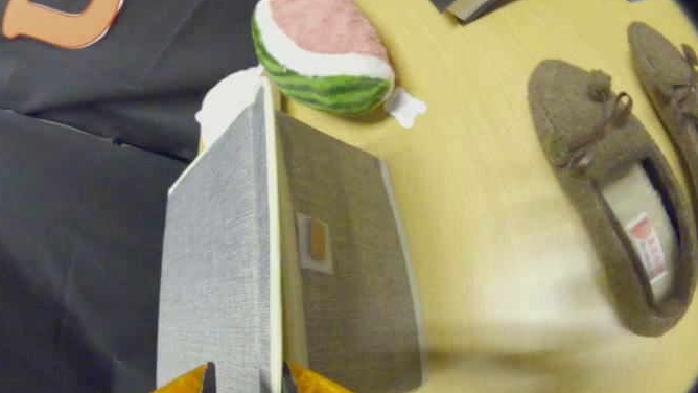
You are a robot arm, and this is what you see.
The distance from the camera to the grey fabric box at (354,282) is 23.5 cm.
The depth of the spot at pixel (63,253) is 70.6 cm.
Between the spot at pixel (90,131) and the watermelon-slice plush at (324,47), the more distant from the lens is the spot at pixel (90,131).
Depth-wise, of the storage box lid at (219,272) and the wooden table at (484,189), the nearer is the storage box lid.
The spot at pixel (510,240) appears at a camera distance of 27.4 cm.
